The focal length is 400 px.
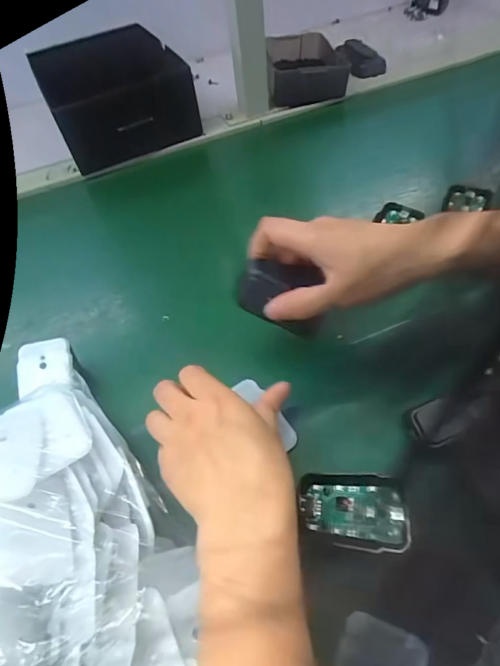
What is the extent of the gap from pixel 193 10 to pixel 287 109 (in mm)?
325

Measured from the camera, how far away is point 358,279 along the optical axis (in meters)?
0.26

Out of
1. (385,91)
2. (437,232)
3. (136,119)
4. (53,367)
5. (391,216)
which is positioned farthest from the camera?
(385,91)

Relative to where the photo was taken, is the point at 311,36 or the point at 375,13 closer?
the point at 311,36

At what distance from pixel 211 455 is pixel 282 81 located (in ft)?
1.88

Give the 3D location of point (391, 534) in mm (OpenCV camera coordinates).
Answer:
(86, 122, 242)

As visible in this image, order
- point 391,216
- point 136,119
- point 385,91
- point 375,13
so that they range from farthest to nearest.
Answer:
point 375,13 → point 385,91 → point 136,119 → point 391,216

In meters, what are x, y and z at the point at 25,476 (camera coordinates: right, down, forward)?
(-0.136, 0.087, 0.242)

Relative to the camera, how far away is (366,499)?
258mm

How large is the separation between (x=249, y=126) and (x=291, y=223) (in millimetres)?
386

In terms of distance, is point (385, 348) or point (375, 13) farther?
point (375, 13)

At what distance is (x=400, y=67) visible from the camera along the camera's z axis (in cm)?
69.8

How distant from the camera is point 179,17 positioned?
30.69 inches

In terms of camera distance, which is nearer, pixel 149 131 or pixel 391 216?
pixel 391 216

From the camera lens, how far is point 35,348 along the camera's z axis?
1.106ft

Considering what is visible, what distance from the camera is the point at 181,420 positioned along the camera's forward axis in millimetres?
259

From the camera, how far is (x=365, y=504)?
25.6cm

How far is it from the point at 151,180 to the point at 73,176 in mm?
104

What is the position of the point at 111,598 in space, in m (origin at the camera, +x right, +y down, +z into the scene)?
(-0.079, 0.151, 0.227)

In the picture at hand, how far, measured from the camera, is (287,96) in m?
0.63

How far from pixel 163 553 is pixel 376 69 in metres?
0.73

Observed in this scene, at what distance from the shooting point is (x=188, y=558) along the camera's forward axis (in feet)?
0.81

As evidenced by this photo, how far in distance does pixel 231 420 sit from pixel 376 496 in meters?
0.11
